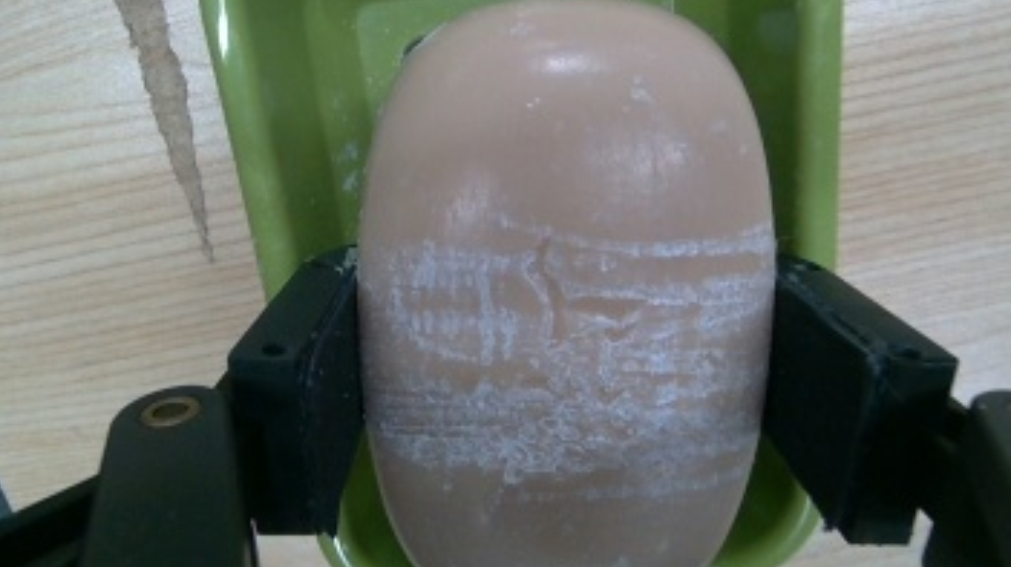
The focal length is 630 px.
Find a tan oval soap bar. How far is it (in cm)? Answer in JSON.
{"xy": [565, 277], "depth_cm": 6.7}
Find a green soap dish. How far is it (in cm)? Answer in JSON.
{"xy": [321, 4], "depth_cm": 11.0}
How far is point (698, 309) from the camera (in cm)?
7.1
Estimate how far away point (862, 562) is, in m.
0.154
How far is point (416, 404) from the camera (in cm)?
7.4
